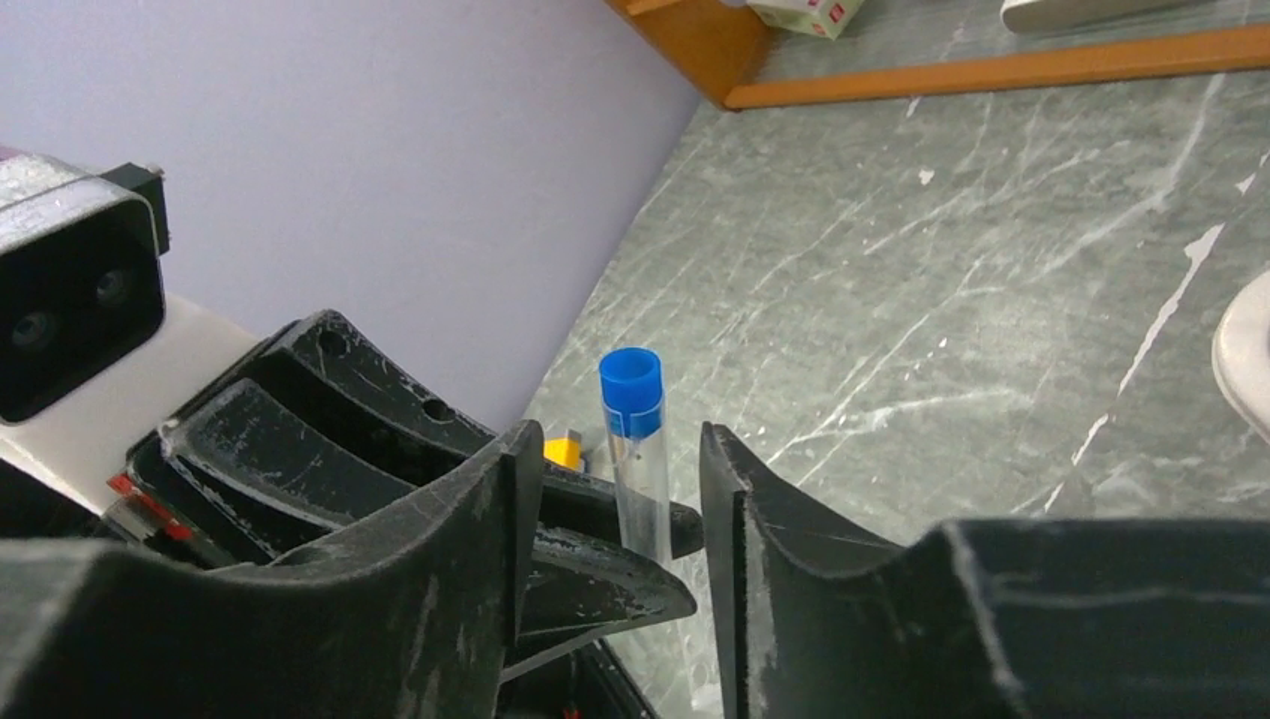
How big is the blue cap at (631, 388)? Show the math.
Actual size ≈ 2.0 cm
Edges: (628, 347), (635, 437)
Size in pixels = √((635 - 628)² + (437 - 347)²) = 90 px
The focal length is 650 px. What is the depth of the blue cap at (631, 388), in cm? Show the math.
Depth = focal length × actual size / size in pixels = 650 × 2.0 / 90 = 14.4 cm
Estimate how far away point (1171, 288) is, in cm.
33.6
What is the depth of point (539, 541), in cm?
15.8
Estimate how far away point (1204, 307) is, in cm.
32.3
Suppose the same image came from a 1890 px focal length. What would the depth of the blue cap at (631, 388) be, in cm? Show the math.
Depth = focal length × actual size / size in pixels = 1890 × 2.0 / 90 = 42.0 cm
